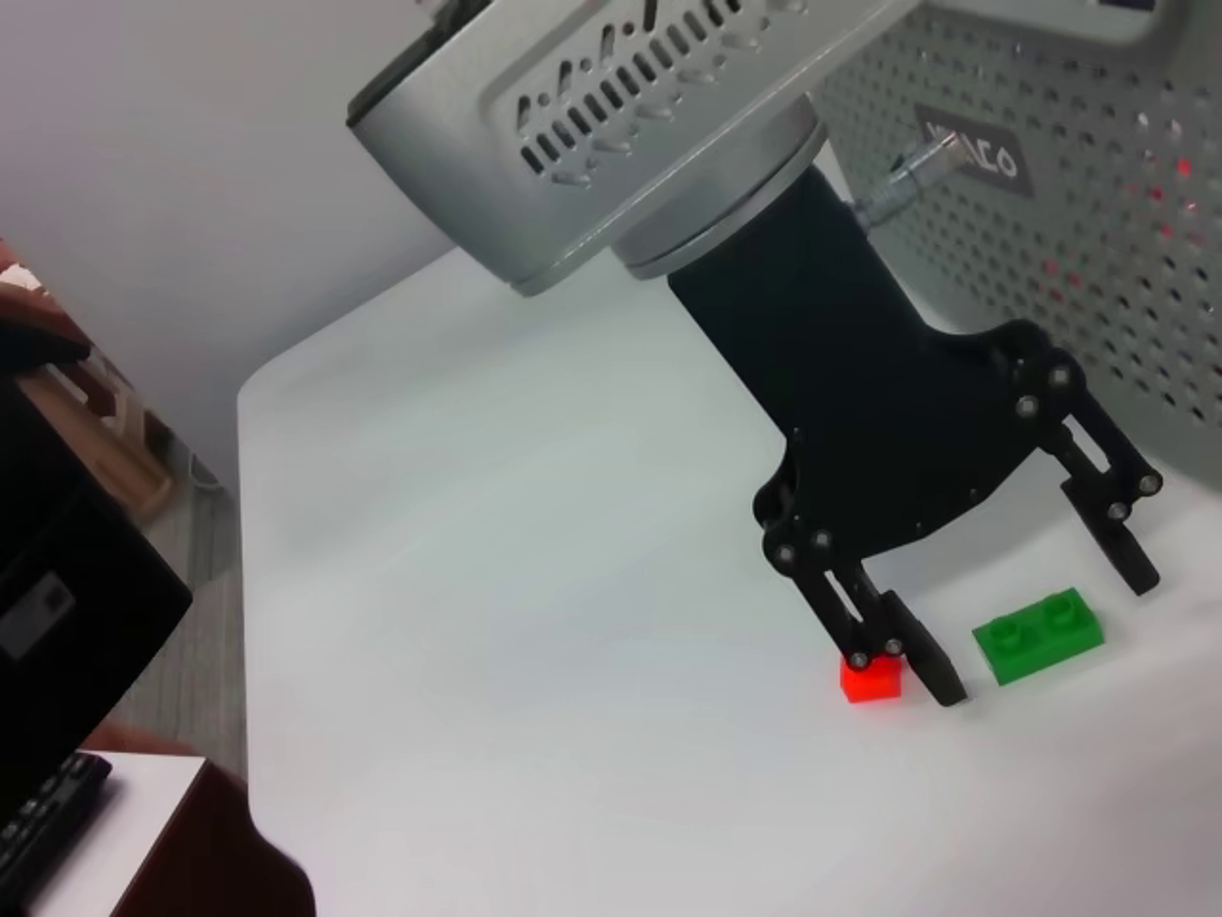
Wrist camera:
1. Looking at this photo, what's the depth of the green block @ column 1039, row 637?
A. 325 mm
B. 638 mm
A
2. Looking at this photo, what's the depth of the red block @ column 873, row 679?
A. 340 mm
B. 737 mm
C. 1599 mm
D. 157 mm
A
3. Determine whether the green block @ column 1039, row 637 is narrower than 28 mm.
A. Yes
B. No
A
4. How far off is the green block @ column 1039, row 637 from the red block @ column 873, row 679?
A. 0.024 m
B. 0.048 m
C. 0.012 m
B
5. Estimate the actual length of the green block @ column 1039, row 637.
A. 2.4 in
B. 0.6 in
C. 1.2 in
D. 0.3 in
C
